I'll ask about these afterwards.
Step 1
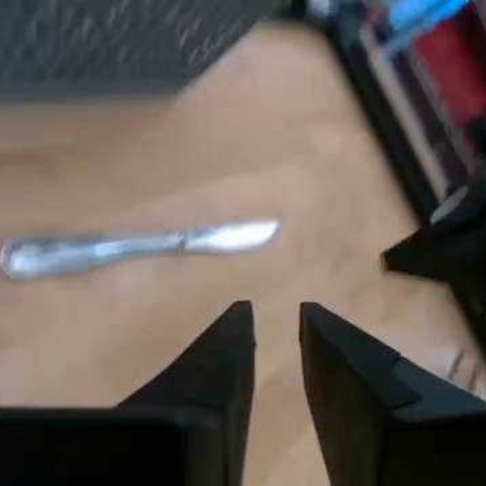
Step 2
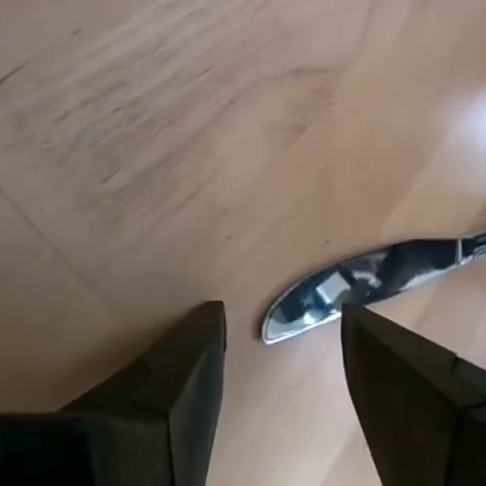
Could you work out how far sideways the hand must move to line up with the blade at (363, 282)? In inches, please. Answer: right 1.1
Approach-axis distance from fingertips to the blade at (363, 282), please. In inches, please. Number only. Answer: 1.3
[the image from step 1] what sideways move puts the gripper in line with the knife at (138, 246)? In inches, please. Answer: left 2.9
